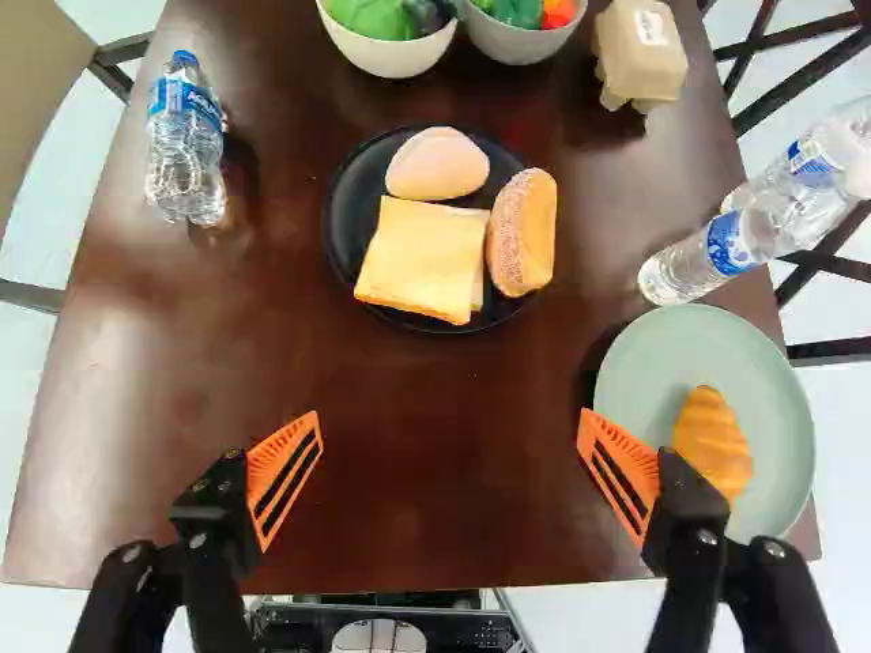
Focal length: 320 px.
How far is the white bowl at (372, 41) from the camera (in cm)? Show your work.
Physical size: about 13.2 cm
Endpoints: (329, 36), (445, 51)
Size in the image = sqrt((445 - 329)^2 + (51 - 36)^2) = 117 px
Depth = focal length * physical size / size in the image = 320 * 13.2 / 117 = 36.1 cm
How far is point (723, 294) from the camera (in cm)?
39.1
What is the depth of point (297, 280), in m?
0.332
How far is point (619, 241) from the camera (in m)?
0.391
